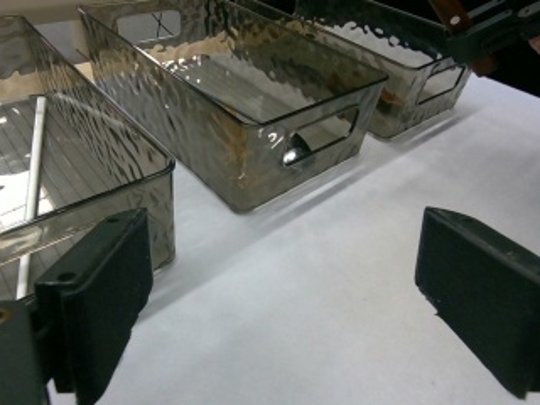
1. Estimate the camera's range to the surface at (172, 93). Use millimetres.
about 270 millimetres
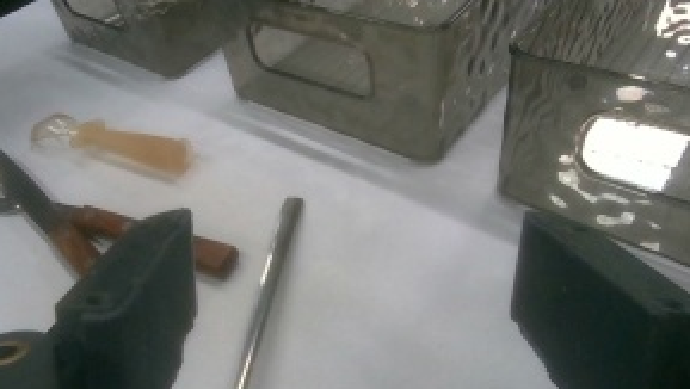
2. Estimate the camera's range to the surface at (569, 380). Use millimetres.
about 86 millimetres
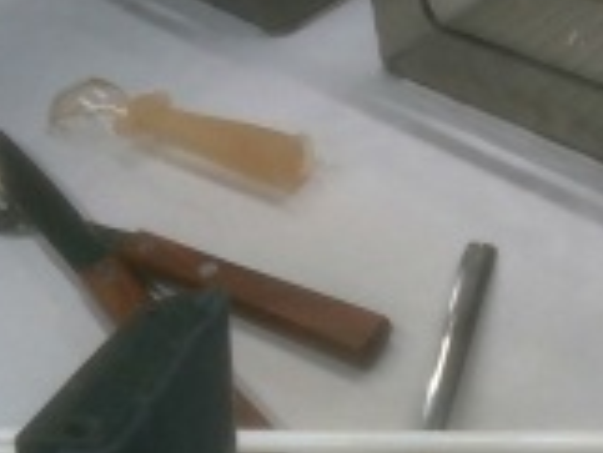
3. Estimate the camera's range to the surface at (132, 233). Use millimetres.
about 277 millimetres
